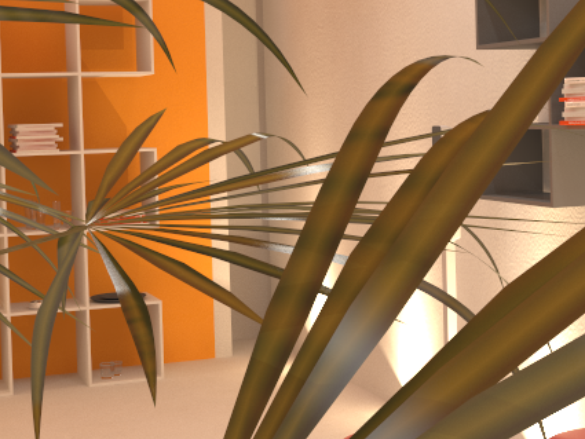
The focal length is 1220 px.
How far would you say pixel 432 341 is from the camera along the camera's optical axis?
5.31 m

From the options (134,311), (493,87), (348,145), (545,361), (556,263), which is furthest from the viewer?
(493,87)

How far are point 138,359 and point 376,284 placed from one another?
624 centimetres

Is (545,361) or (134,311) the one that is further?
(134,311)

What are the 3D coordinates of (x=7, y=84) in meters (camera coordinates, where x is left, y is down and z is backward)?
(1.51, -0.72, -6.50)

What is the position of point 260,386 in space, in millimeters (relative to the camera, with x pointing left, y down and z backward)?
(19, 99, -737)

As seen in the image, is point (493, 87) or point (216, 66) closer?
point (493, 87)

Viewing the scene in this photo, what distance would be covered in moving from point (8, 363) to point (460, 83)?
9.14ft

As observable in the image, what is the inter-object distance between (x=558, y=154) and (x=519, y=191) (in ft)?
1.68

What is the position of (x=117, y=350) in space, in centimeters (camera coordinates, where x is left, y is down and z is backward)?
(96, 72, -681)

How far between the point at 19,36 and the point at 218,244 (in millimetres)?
1579

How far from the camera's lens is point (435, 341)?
17.4 feet

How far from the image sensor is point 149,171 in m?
1.59

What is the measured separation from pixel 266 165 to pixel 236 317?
948mm

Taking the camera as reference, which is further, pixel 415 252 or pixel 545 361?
pixel 415 252

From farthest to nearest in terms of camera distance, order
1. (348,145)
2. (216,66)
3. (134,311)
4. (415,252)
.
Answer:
(216,66)
(134,311)
(348,145)
(415,252)

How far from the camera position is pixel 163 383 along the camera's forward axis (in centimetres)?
640

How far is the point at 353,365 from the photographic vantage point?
698mm

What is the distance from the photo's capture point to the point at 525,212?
14.8 ft

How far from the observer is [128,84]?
6720 mm

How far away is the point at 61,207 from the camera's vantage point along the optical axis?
665cm

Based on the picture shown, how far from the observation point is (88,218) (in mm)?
1470

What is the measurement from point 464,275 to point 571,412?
881mm
